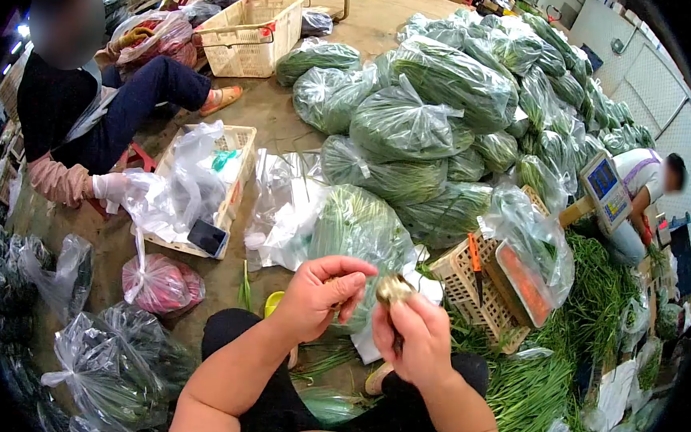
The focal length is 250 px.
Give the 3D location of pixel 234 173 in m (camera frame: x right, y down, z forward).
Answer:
(-0.341, -0.131, 0.692)

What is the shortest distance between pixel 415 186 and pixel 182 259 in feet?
2.540

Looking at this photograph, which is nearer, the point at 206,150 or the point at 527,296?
the point at 527,296

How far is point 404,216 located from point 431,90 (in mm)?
407

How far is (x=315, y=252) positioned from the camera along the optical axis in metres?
0.683

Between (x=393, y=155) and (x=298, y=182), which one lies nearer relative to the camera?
(x=393, y=155)

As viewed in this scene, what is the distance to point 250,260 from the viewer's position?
739 mm

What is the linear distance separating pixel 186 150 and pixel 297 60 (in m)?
0.760

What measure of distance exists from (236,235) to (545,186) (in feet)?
3.922

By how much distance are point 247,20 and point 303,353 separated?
1.855m

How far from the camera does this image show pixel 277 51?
41.75 inches

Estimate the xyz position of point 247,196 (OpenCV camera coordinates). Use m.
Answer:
(-0.347, -0.071, 0.825)

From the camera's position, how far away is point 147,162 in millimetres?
786

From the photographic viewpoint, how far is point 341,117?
30.56 inches

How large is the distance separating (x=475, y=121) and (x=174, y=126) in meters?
1.306

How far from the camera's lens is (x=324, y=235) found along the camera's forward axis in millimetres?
664

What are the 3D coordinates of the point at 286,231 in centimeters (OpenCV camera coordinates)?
(-17.4, 4.6, 70.8)

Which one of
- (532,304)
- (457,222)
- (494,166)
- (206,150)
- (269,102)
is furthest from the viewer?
(269,102)

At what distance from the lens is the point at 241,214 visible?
0.788m

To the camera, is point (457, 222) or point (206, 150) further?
point (457, 222)

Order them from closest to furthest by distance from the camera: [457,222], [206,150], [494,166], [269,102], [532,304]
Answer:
[532,304] → [206,150] → [457,222] → [494,166] → [269,102]

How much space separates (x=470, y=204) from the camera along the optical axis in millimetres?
756

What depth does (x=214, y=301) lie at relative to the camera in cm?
65.9
